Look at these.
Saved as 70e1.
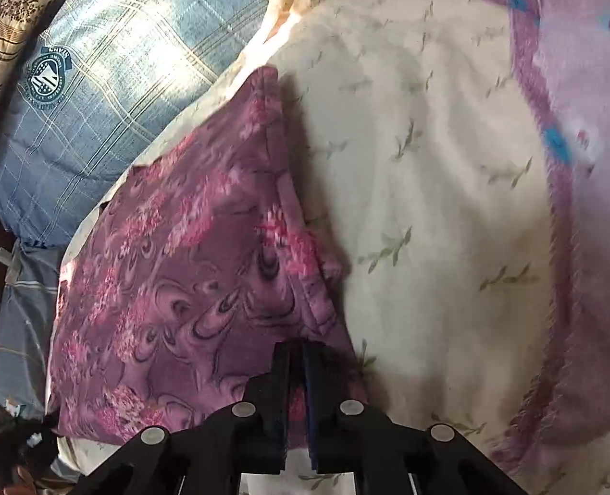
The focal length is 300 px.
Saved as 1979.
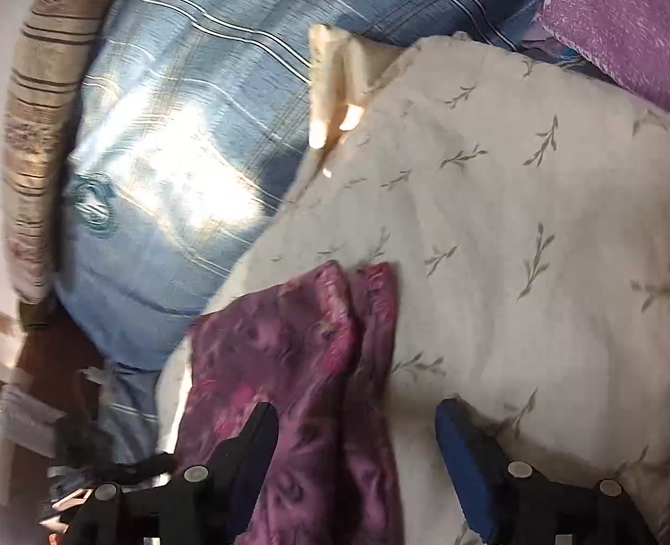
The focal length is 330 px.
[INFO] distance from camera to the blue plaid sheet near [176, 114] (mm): 346
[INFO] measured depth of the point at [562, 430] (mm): 62
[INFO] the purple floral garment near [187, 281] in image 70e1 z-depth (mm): 147
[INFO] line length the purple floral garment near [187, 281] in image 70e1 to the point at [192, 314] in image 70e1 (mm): 19
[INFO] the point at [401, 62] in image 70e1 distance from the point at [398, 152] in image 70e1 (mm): 84
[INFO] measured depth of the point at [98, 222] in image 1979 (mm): 492
